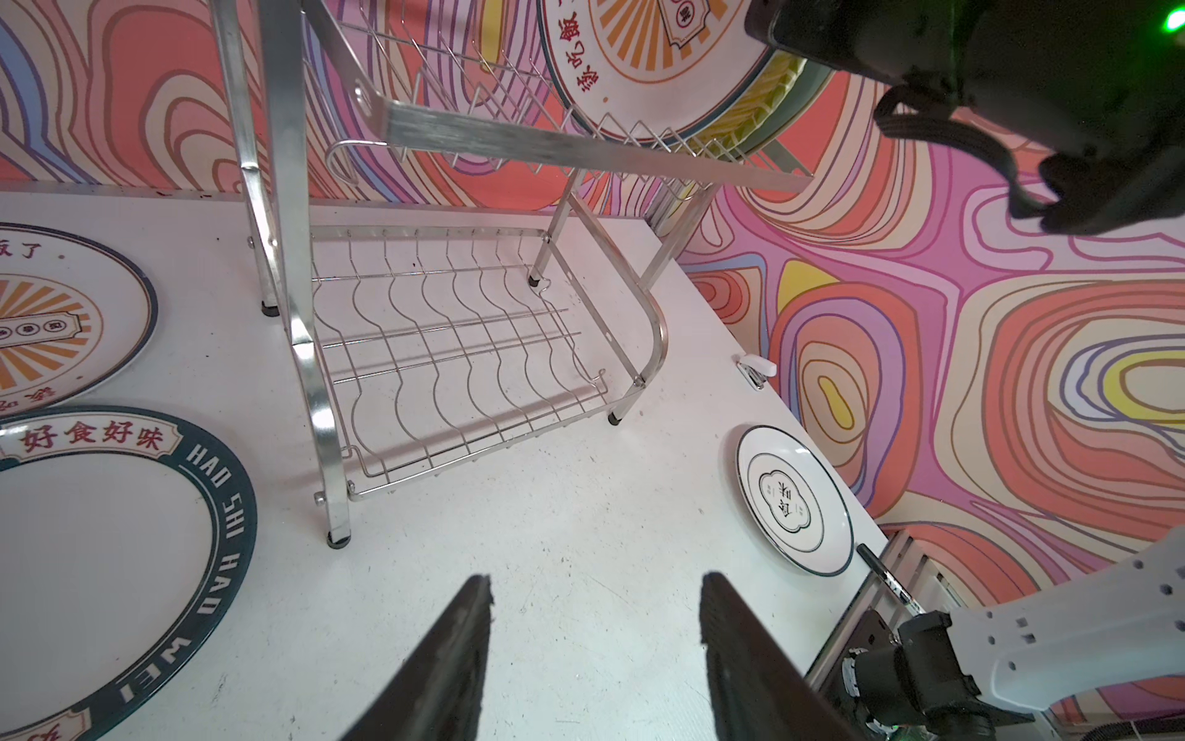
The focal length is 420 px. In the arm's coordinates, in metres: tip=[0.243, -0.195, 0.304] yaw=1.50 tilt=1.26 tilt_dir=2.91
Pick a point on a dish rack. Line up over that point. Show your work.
Dish rack: pixel (282, 161)
Where the gripper would land: (402, 727)
Offset right in the picture ≈ -0.128 m
Offset up in the picture ≈ 0.146 m
Picture right, in the arm's axes = (cos(yaw), sin(yaw)) = (cos(1.50), sin(1.50)) = (0.071, 0.997)
Picture up, in the arm's axes = (-sin(yaw), cos(yaw)) = (-0.997, 0.071)
Move = offset right × picture right + offset up × picture up = -0.128 × (0.071, 0.997) + 0.146 × (-0.997, 0.071) = (-0.155, -0.117) m
Target = tip + move = (0.243, -0.195) + (-0.155, -0.117) = (0.088, -0.312) m
Distance to move = √((-0.155)² + (-0.117)²) = 0.194 m
Lined up before moving (within 0.02 m)? 0.194 ≥ 0.02, so no
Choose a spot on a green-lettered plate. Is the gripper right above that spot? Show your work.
Green-lettered plate: pixel (218, 513)
Where the gripper would land: (402, 727)
Offset right in the picture ≈ -0.158 m
Offset up in the picture ≈ 0.106 m
Picture right, in the arm's axes = (cos(yaw), sin(yaw)) = (cos(1.50), sin(1.50)) = (0.071, 0.997)
Picture up, in the arm's axes = (-sin(yaw), cos(yaw)) = (-0.997, 0.071)
Move = offset right × picture right + offset up × picture up = -0.158 × (0.071, 0.997) + 0.106 × (-0.997, 0.071) = (-0.117, -0.150) m
Target = tip + move = (0.243, -0.195) + (-0.117, -0.150) = (0.126, -0.345) m
Distance to move = √((-0.117)² + (-0.150)²) = 0.190 m
Lined up (within 0.02 m)? 0.190 ≥ 0.02, so no
